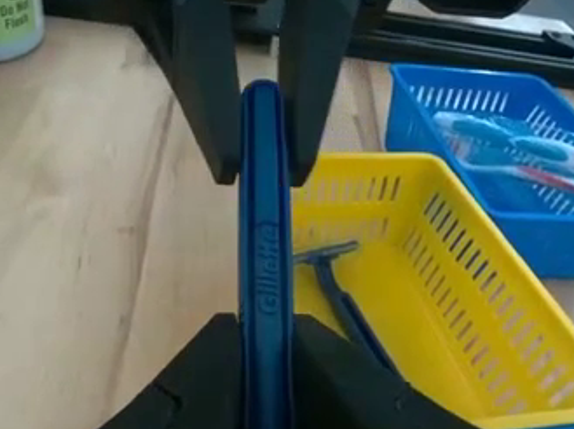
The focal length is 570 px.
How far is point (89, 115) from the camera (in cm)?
38.0
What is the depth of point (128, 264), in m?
0.286
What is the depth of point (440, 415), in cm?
6.7
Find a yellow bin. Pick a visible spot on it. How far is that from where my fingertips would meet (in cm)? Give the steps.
Where the fingertips would meet: pixel (273, 334), depth ≈ 10.9 cm
Yellow bin: pixel (489, 349), depth ≈ 24.7 cm
Ahead = object depth - fingertip depth = 24.7 - 10.9 = 13.8 cm
Right of the fingertips ≈ 10.8 cm
Down from the fingertips ≈ 3.1 cm
Distance = sqrt(ahead^2 + right^2 + down^2) = sqrt(13.8^2 + 10.8^2 + 3.1^2) = 17.8 cm
